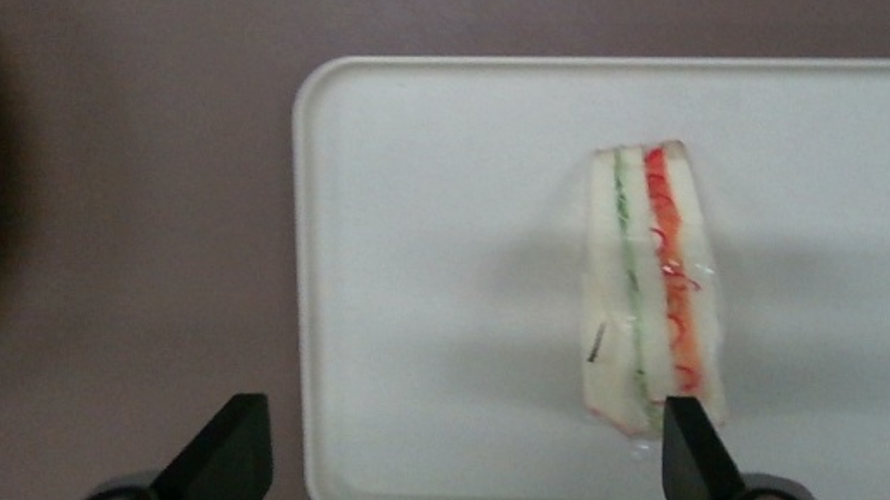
### Would the sandwich at x=654, y=281 make it through a 0.03m-wide passage? Answer in JSON.
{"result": false}

### Which object, the sandwich at x=654, y=281 or the cream tray at x=432, y=285, has more distance to the camera? Answer in JSON.
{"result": "cream tray"}

### What is the maximum extent of the sandwich at x=654, y=281? (in m) Answer in JSON.
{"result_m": 0.143}

### What's the spatial distance between the cream tray at x=432, y=285 and the sandwich at x=654, y=281? (in m) Answer in JSON.
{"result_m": 0.122}

